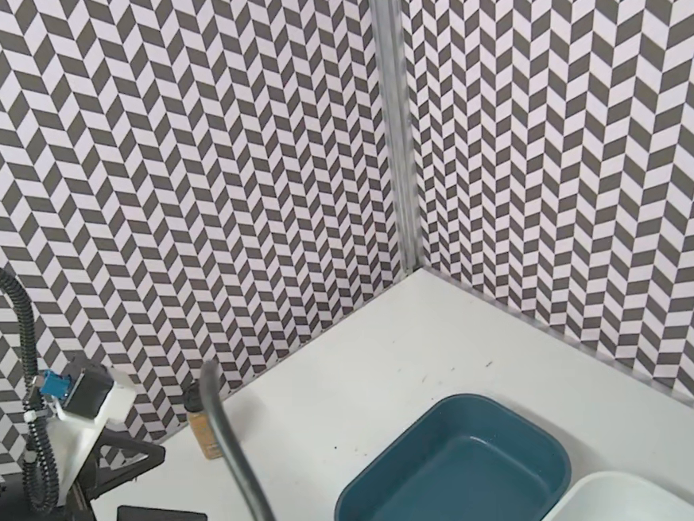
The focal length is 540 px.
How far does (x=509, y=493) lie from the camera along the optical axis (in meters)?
0.65

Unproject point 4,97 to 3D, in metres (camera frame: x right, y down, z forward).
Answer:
(-0.380, -0.170, 0.544)

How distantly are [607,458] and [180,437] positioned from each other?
1.883 ft

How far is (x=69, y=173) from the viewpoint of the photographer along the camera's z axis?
61.2cm

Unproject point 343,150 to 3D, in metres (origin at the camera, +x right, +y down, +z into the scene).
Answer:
(-0.010, -0.162, 0.866)

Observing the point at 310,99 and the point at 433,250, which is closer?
the point at 310,99

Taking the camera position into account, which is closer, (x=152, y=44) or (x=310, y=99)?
(x=152, y=44)

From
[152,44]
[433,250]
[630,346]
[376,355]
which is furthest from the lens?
[433,250]

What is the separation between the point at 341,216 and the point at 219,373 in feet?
1.06

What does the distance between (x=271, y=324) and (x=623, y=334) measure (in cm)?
50.2

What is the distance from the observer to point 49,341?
0.66 meters

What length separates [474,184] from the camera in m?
0.86

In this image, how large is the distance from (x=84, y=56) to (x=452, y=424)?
2.014 ft

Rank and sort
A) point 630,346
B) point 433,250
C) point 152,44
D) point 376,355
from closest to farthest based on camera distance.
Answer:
1. point 152,44
2. point 630,346
3. point 376,355
4. point 433,250

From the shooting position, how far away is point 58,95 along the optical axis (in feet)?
1.90

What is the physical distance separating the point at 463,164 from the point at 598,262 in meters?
0.23

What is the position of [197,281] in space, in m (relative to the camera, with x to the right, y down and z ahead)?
(-0.225, 0.031, 0.773)

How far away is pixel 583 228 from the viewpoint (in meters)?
0.75

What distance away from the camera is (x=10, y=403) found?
640 millimetres

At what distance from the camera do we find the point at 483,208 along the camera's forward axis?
0.87 meters

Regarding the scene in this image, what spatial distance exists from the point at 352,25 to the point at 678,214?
1.543 feet

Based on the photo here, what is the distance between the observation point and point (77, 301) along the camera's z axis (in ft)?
2.19

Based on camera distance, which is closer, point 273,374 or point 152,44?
point 152,44
